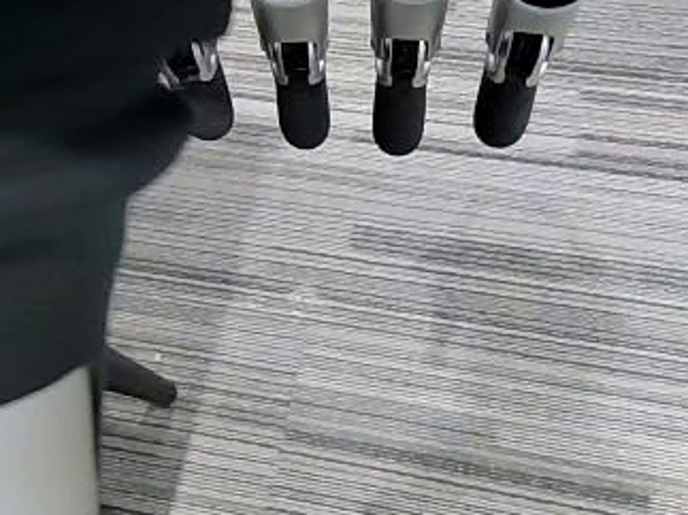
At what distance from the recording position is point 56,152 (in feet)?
0.159

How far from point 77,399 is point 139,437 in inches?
26.08

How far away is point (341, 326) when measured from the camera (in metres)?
0.700

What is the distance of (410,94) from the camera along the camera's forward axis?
7.62 inches

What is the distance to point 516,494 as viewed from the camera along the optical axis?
613 mm

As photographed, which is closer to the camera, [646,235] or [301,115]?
[301,115]

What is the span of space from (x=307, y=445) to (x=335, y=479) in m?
0.043

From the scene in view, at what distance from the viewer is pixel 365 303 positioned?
2.321 feet

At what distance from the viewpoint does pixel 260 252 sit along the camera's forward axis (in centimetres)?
74.5

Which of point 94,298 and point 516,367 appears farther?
point 516,367

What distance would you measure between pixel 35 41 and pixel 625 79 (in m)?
0.842

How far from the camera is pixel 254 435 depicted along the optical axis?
2.179ft

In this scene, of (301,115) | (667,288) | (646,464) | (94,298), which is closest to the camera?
(94,298)

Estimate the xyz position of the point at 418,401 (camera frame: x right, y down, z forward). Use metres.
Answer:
(0.074, 0.143, 0.660)

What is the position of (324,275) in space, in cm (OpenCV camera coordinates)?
(-2.1, 2.0, 72.6)

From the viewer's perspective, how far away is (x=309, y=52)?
0.512ft

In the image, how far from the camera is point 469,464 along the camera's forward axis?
630 mm

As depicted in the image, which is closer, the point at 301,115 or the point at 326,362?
the point at 301,115

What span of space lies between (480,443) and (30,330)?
628 mm

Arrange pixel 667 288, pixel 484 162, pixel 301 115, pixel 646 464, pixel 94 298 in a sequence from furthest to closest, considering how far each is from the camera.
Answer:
pixel 484 162 > pixel 667 288 > pixel 646 464 > pixel 301 115 > pixel 94 298

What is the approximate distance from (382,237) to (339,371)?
0.157 m

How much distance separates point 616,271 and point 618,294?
0.086 ft

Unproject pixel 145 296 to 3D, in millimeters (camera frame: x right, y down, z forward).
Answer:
(-217, 44, 739)
